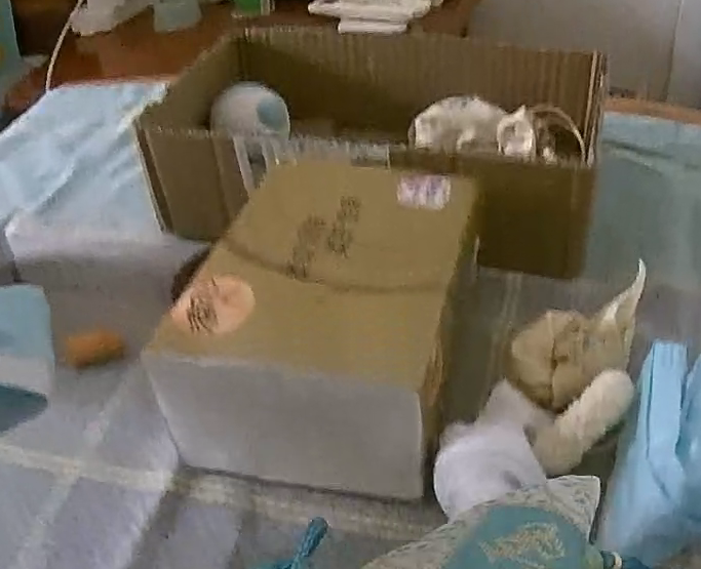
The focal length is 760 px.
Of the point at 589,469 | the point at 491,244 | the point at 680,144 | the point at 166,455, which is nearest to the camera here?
the point at 589,469

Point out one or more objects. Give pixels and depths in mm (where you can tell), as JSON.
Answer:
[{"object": "beige plush", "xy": [569, 357], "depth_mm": 279}, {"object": "white sock", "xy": [485, 462], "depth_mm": 226}, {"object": "open cardboard box", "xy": [394, 146]}]

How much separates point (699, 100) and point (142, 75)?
2.406 ft

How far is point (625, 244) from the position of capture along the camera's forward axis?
14.54 inches

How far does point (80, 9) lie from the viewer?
926 mm

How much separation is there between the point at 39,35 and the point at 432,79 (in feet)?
2.436

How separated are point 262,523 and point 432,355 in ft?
0.286

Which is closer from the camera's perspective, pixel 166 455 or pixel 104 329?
pixel 166 455

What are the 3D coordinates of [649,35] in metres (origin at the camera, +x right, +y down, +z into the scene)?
(0.403, -0.366, 0.979)

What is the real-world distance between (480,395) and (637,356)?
0.228ft

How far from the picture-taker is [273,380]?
9.51 inches

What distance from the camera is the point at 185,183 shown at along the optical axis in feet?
1.257

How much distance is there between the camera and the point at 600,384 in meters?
0.242

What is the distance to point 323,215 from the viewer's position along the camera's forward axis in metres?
0.301

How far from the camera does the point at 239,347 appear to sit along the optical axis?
0.247 m

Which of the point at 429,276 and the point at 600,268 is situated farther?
the point at 600,268

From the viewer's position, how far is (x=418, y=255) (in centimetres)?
27.7

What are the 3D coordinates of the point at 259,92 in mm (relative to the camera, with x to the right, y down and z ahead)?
(-53, -111, 428)
